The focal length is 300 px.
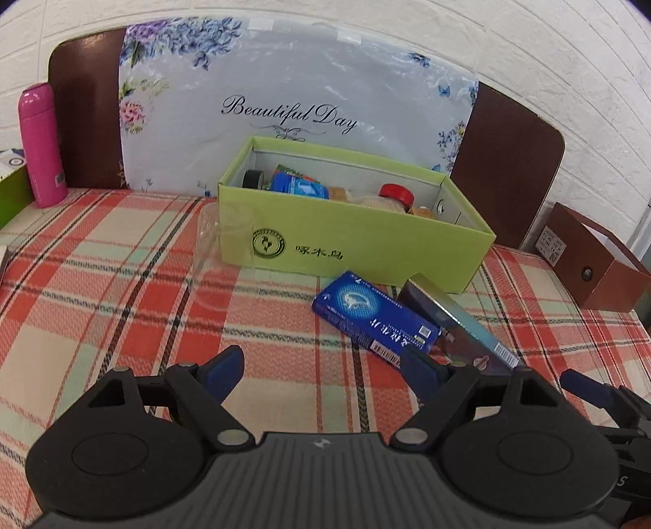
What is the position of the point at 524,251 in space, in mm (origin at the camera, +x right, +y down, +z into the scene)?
(390, -46, 486)

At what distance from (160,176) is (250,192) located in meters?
0.23

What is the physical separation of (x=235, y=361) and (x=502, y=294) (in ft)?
1.20

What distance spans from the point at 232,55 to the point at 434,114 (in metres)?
0.27

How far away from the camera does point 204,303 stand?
0.830 ft

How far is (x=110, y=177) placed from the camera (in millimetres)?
368

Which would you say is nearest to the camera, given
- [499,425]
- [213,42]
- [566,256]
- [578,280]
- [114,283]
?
[499,425]

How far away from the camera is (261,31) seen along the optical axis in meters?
0.27

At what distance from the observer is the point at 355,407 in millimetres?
210

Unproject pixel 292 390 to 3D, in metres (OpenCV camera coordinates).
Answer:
(-0.021, 0.085, 0.212)

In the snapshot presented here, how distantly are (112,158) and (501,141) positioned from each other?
58.3 cm

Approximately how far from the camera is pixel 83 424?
5.2 cm

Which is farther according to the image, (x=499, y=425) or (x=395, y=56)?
(x=395, y=56)

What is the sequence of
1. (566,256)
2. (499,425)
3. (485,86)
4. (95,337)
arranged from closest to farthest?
(499,425) < (95,337) < (485,86) < (566,256)

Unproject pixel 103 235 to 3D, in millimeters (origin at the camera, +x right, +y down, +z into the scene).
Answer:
(-258, -48, 288)

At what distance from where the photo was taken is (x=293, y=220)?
26.2cm

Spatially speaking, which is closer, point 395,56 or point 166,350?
point 166,350

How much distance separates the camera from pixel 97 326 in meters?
0.21

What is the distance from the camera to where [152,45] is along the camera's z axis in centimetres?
25.4

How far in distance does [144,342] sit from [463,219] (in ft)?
1.19

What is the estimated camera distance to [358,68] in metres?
0.30

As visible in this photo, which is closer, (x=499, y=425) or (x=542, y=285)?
(x=499, y=425)

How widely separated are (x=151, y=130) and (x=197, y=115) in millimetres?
72
